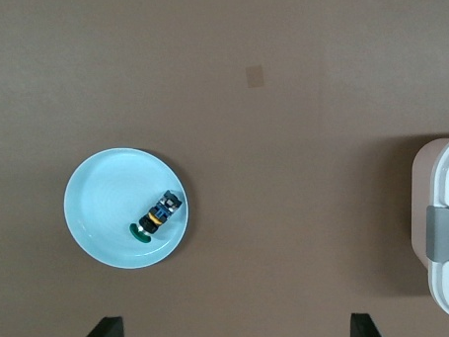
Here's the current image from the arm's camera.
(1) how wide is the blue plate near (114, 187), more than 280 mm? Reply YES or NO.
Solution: NO
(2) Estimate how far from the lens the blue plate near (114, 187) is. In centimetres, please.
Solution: 58.1 cm
